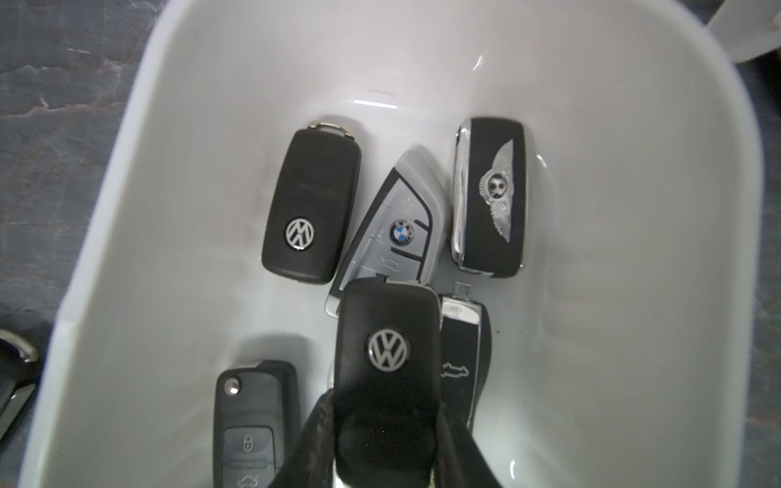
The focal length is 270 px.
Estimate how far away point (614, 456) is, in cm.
8.7
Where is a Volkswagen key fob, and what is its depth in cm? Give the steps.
Location: (387, 338)
Endpoints: (334, 381), (439, 385)
Size in the image = sqrt((439 - 334)**2 + (385 - 381)**2) = 105 px
Real size ~ 3.2 cm
Depth = focal length * real size / size in the image = 270 * 3.2 / 105 = 8.2 cm
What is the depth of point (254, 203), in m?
0.122
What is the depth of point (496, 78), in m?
0.108
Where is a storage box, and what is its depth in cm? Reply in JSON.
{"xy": [169, 169], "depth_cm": 8.0}
